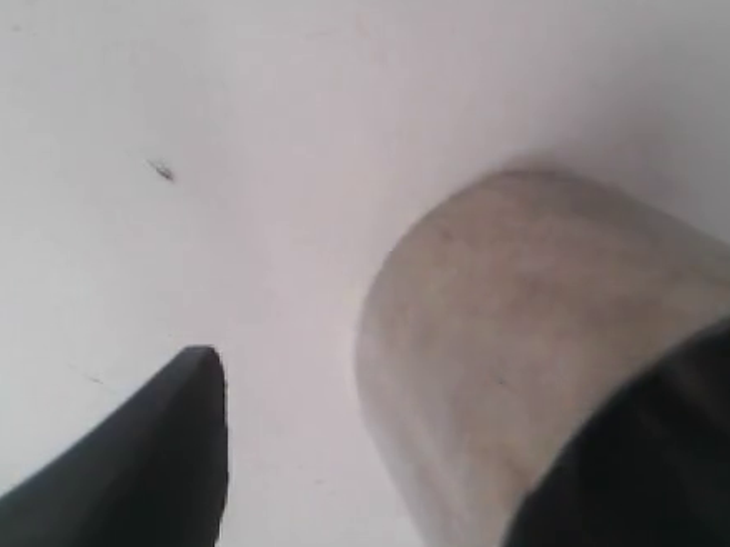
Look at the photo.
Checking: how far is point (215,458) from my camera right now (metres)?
0.115 m
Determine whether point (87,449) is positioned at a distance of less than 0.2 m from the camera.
Yes
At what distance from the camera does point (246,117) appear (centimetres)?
15.0 cm
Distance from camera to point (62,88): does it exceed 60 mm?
Yes
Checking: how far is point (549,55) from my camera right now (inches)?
6.4 in
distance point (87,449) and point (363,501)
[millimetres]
101 mm
